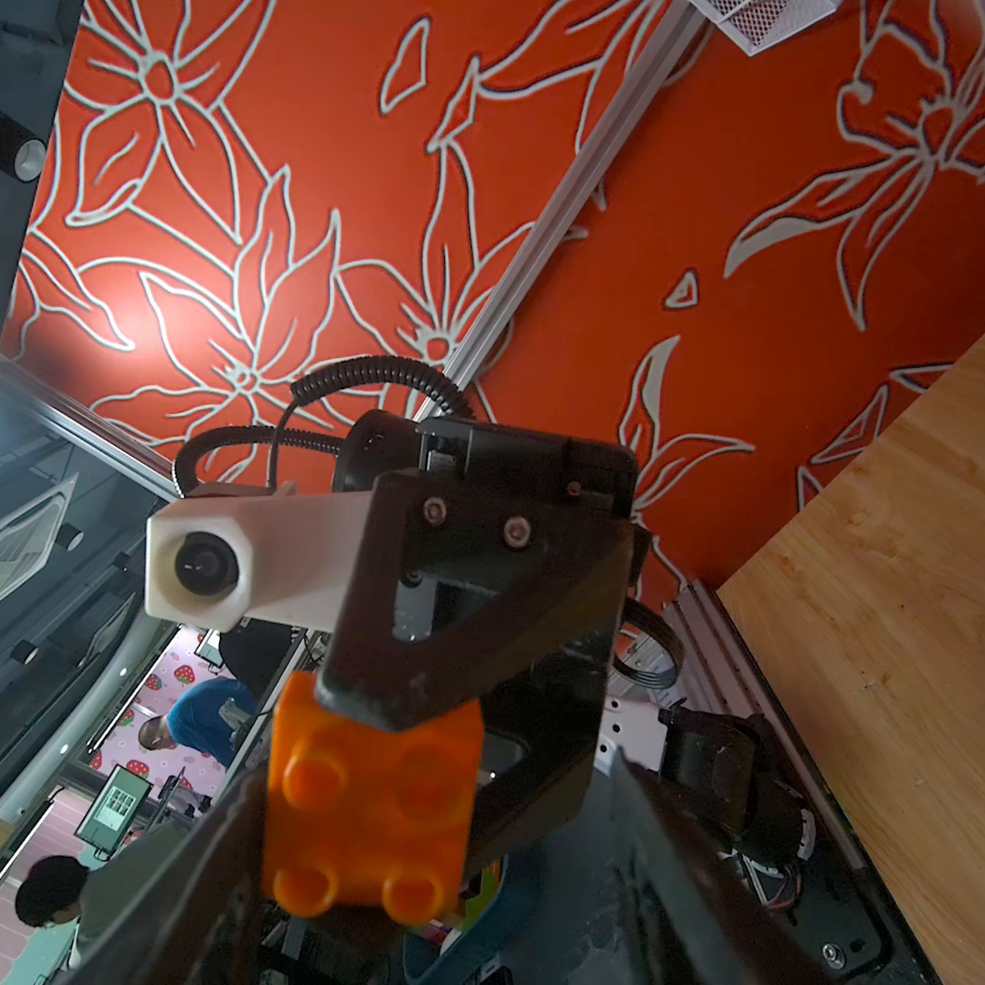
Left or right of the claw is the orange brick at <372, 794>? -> left
